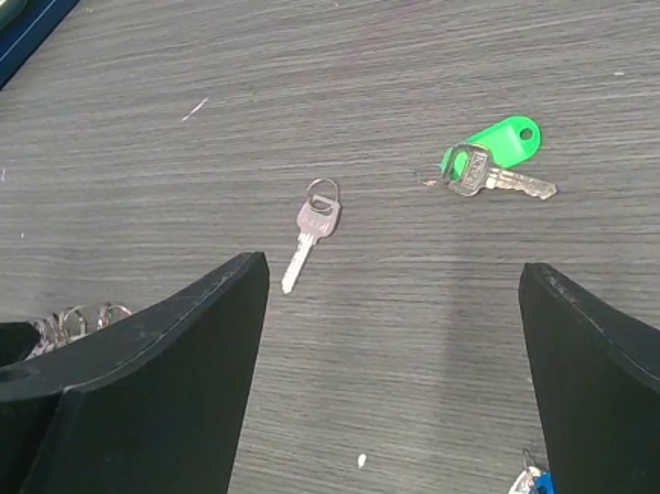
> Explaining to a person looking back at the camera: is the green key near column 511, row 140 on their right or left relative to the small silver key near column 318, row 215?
left
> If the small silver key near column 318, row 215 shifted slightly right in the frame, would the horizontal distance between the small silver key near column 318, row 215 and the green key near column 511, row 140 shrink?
yes
